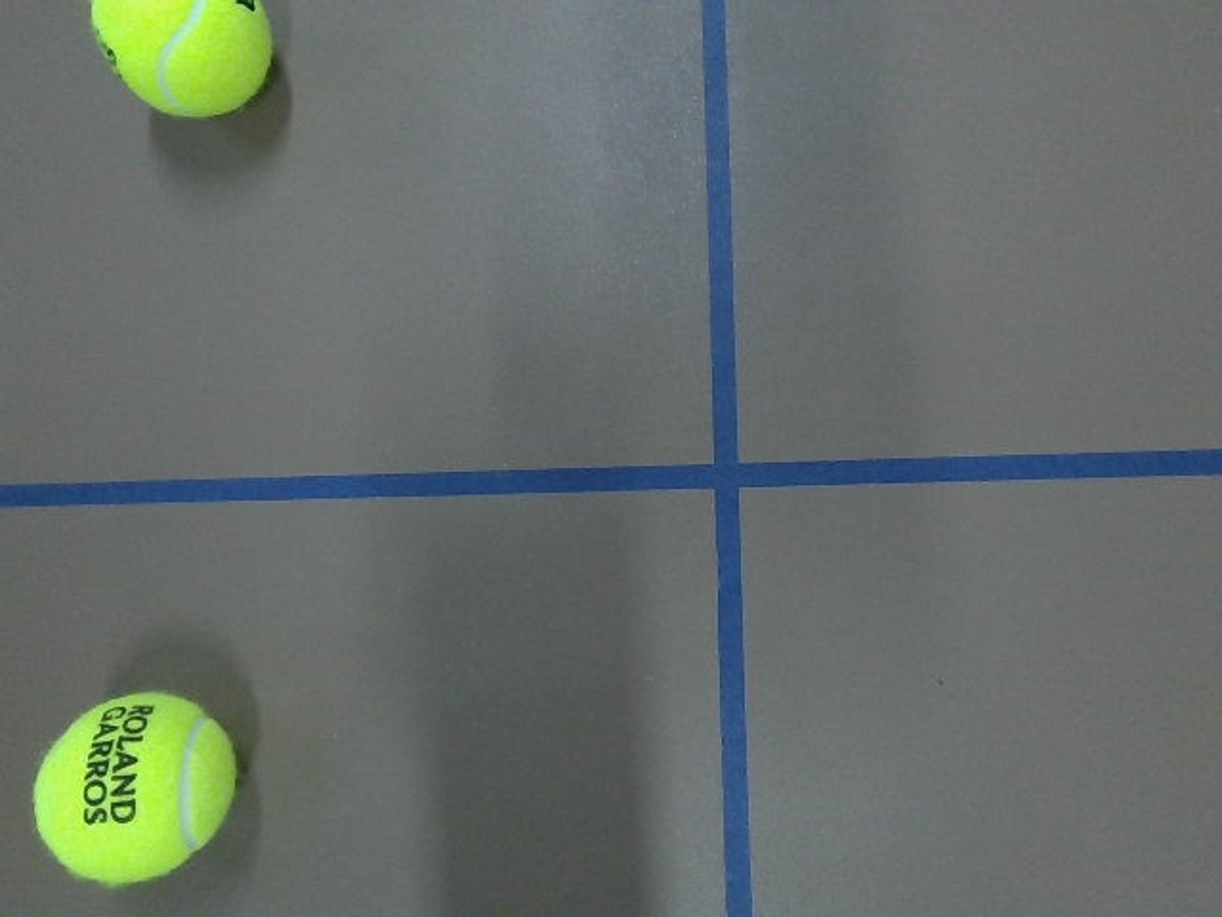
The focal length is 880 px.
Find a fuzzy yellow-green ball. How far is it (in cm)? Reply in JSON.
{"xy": [134, 788], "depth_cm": 31.4}
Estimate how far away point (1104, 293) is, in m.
0.358
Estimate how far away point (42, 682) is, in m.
0.386
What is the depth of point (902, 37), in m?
0.376
